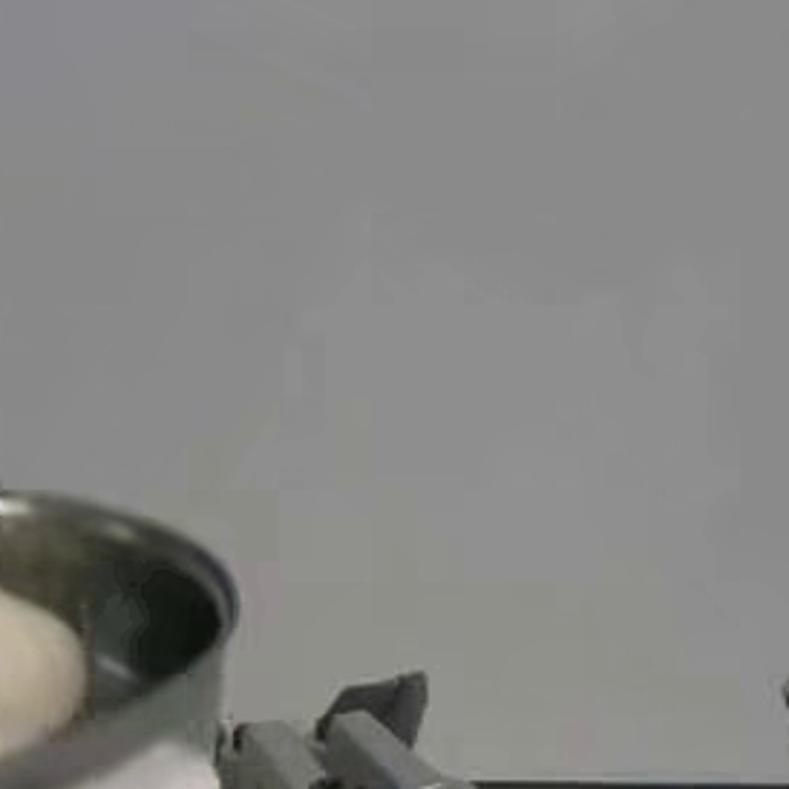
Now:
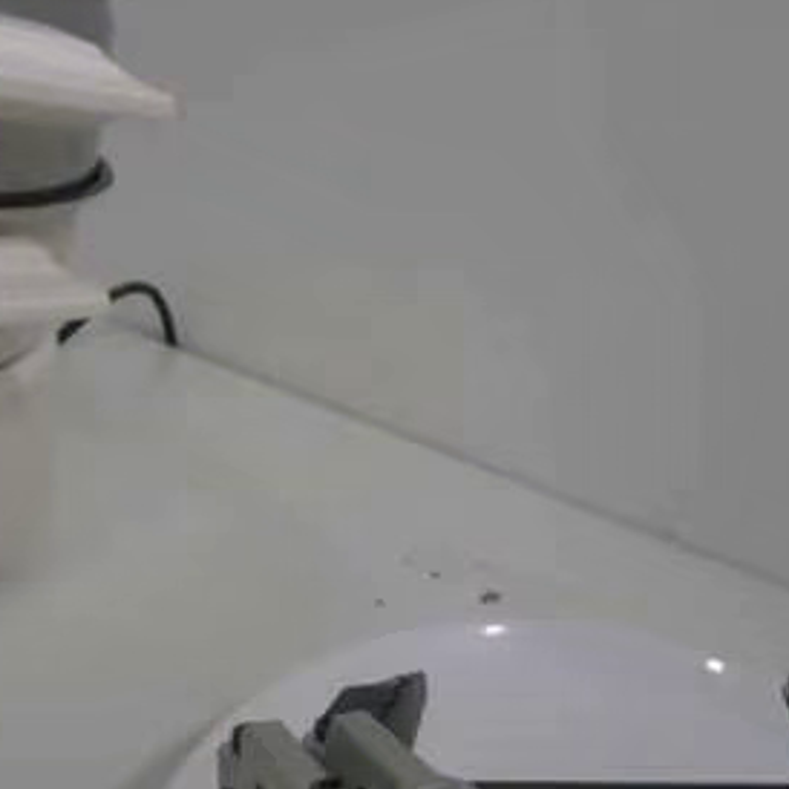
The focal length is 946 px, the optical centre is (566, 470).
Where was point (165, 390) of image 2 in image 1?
out of view
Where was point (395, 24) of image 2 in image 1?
[494, 487]
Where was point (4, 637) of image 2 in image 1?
out of view
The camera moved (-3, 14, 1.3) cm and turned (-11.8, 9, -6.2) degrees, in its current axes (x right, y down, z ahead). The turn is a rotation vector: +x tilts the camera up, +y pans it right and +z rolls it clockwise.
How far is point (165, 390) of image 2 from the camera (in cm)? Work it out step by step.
In image 1: out of view, so can't triangulate
Depth by eye: about 57.0 cm
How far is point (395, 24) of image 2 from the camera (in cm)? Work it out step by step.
In image 1: (494, 487)
Lens distortion: small
Corrected for the turn = (494, 487) rotated by (11.8, -9, 6.2) degrees = (348, 271)
Shift in y = 271 - 24 = 247 px
Pixels from centre = 271 - 470 = -199 px
Depth = (focal length * move down - pixels from centre * move ahead) / shift = (946 * 14 - (-199) * 1.3) / 247 = (13244 - (-258.7)) / 247 = 13502.7 / 247 = 54.7 cm
